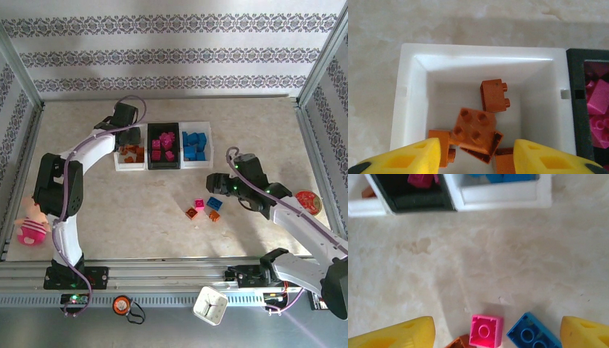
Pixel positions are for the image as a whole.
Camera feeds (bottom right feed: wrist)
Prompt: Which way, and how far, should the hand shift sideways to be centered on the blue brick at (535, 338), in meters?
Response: Right by 0.038 m

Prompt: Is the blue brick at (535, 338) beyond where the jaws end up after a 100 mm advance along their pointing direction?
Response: No

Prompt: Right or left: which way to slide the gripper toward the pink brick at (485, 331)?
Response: Left

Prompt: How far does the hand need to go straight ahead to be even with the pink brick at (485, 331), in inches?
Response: 3.0 in

